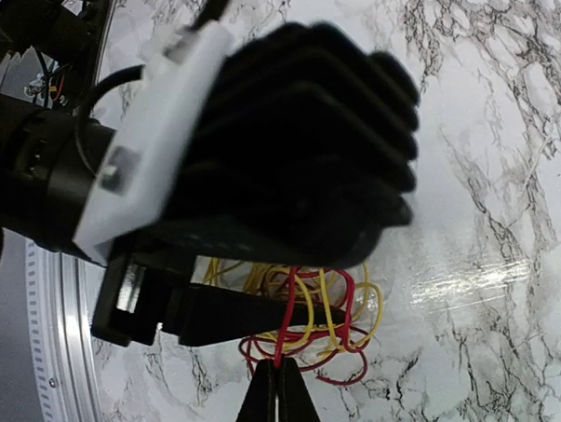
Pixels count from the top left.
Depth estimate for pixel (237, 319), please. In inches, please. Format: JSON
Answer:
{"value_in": 4.1}
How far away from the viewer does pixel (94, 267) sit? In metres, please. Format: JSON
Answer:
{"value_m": 0.237}
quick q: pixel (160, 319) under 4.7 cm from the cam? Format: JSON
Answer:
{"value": false}
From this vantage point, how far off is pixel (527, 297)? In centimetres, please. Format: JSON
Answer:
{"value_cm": 13.4}
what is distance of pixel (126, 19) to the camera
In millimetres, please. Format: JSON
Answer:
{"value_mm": 304}
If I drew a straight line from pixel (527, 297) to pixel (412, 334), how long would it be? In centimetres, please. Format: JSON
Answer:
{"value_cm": 6.9}
